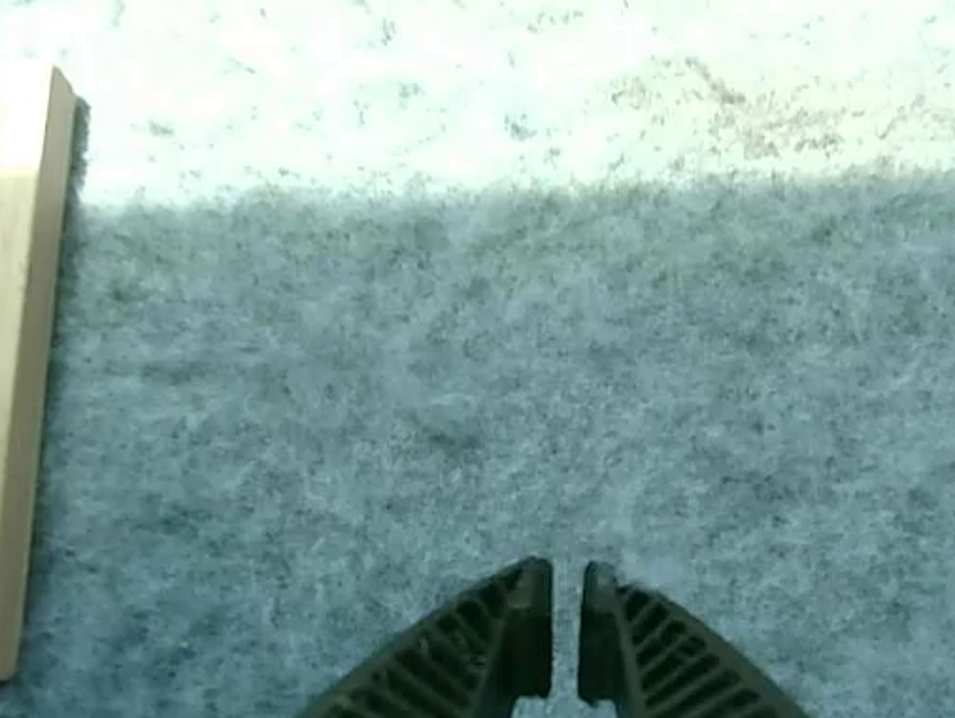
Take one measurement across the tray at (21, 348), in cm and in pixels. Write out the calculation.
True span ≈ 10.2 cm
Edge pixels: (27, 72), (27, 590)
Span in pixels = 590 - 72 = 518 px
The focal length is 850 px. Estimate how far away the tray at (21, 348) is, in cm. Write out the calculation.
Distance from the camera = focal length * true span / span in pixels = 850 * 10.2 / 518 = 16.7 cm
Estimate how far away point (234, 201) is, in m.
0.172
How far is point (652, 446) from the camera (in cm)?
15.7
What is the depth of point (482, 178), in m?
0.173
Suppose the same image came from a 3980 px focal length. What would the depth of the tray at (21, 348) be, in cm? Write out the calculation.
Distance from the camera = focal length * true span / span in pixels = 3980 * 10.2 / 518 = 78.4 cm
